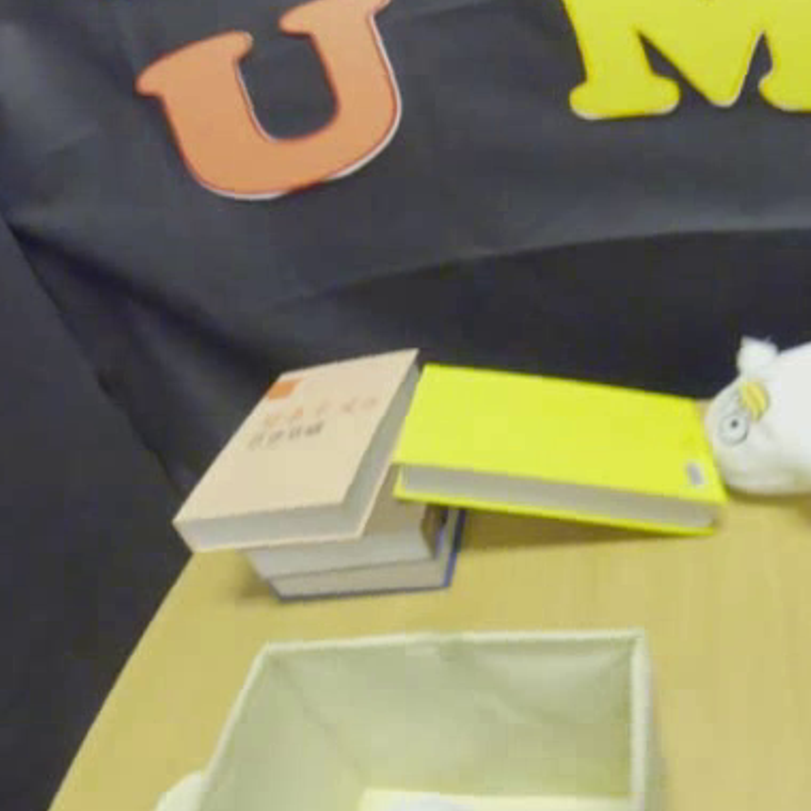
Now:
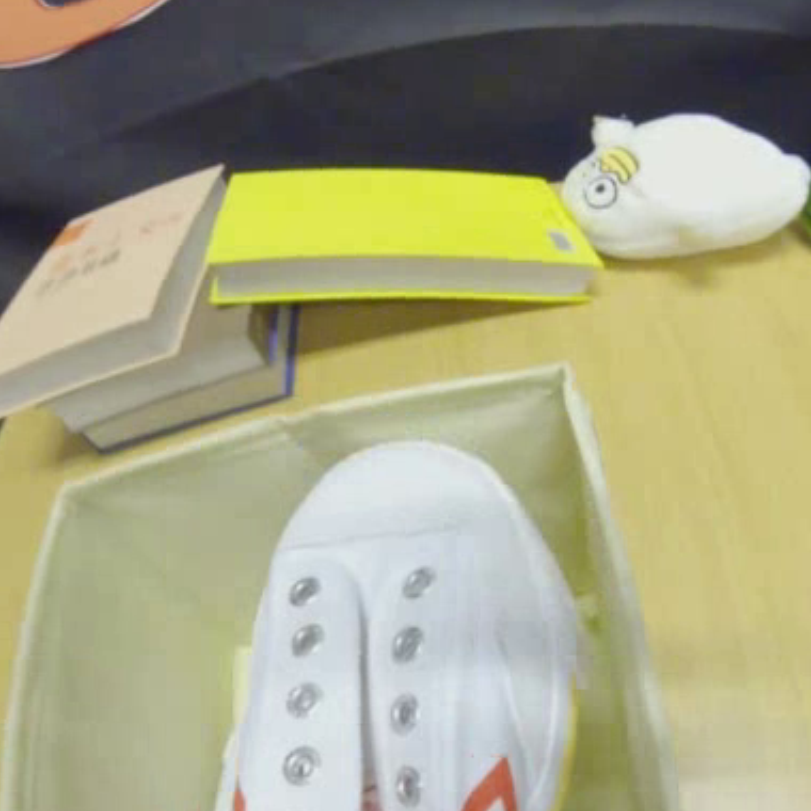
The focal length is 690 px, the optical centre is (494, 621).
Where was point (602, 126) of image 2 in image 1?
[748, 350]
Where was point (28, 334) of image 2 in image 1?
[238, 486]
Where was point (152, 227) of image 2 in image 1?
[352, 406]
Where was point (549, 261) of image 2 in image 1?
[680, 496]
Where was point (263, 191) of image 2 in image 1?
[448, 390]
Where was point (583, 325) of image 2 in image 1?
[703, 559]
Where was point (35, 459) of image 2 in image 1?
[223, 591]
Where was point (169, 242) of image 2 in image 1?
[365, 426]
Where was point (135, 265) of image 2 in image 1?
[335, 444]
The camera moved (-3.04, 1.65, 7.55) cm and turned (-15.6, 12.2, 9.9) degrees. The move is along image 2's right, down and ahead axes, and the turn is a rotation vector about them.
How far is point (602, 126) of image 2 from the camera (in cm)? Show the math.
In image 1: (748, 350)
Lens distortion: too large to triangulate
Depth ≈ 41.4 cm
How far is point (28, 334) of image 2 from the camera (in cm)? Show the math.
In image 1: (238, 486)
Lens distortion: too large to triangulate
Depth ≈ 33.5 cm
